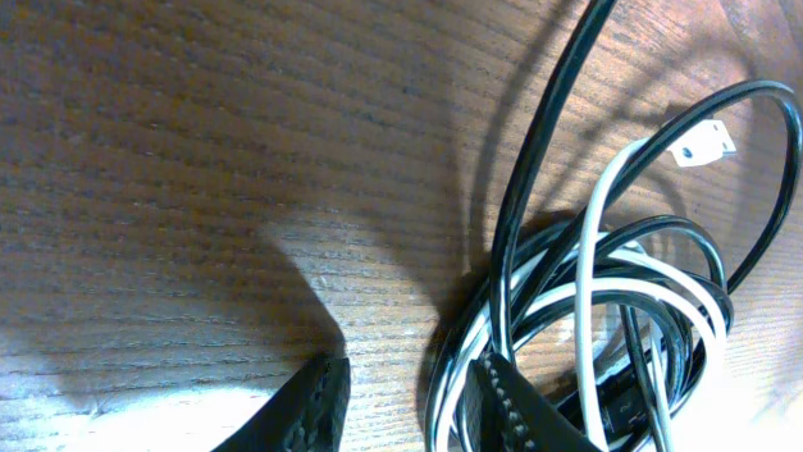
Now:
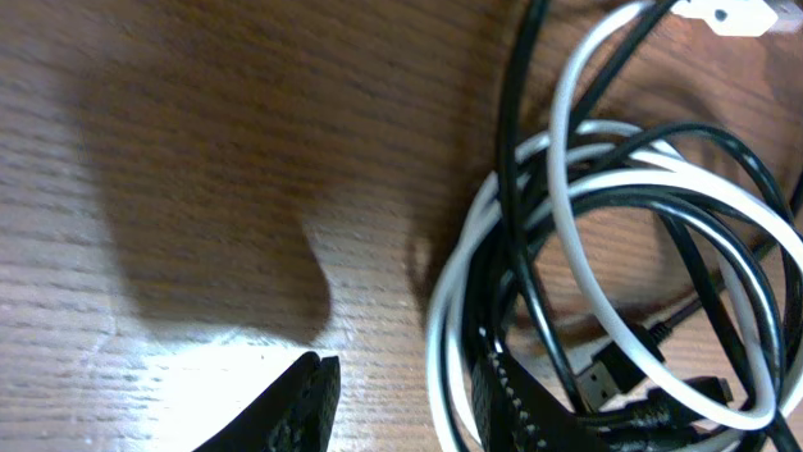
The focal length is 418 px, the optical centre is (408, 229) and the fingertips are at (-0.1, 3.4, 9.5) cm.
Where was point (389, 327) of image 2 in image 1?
[395, 357]
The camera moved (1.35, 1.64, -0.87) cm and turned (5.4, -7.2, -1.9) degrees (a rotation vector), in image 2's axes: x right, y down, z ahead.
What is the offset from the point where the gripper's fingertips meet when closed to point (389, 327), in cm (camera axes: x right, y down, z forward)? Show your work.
Same point in image 1: (395, 357)
Lens distortion: small
Corrected for the turn = (395, 357) rotated by (-5.4, 7.2, 1.9) degrees = (443, 402)
Parallax in y = 402 − 327 = 75 px
Pixels from centre = 402 − 229 = 173 px
Depth = (focal length × move down − pixels from centre × move ahead) ÷ parallax = (418 × 1.64 − 173 × (-0.87)) ÷ 75 = (685.52 − (-150.51)) ÷ 75 = 836.03 ÷ 75 = 11.1 cm
Right of the camera = (x − centre x) × depth ÷ focal length = (389 − 408) × 11.1 ÷ 418 = -0.5 cm
Down from the camera = (y − centre y) × depth ÷ focal length = (327 − 229) × 11.1 ÷ 418 = 2.6 cm
From the fingertips = (right, down, depth) − fingertips = (-0.5, 2.6, 11.1) − (-0.1, 3.4, 9.5) = (-0.4, -0.8, 1.6) cm
Would closing now pinch that exact spot? no
